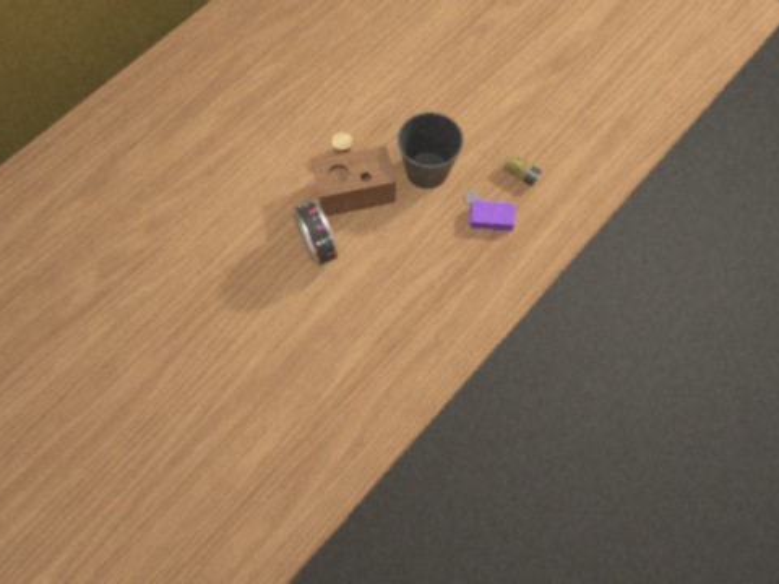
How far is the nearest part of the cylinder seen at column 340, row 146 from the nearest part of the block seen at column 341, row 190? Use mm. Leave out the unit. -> 25
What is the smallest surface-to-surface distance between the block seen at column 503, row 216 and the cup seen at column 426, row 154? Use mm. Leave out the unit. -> 51
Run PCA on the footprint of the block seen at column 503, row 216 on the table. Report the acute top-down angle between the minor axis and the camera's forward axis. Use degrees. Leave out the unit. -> 5
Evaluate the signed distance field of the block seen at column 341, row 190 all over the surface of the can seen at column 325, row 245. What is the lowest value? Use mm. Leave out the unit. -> 8
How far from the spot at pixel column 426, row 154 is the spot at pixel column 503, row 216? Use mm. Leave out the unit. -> 154
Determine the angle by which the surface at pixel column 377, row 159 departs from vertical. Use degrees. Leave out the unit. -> 90
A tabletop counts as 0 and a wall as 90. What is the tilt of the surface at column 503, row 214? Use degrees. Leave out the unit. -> 1
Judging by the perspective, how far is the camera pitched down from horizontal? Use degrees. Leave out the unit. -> 68
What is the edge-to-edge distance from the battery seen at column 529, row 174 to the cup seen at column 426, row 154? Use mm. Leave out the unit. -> 73
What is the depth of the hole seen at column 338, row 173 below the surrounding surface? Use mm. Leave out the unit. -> 9
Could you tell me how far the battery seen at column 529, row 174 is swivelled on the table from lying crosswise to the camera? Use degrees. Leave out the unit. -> 37
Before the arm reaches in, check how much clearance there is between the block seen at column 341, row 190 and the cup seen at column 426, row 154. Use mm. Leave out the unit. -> 16
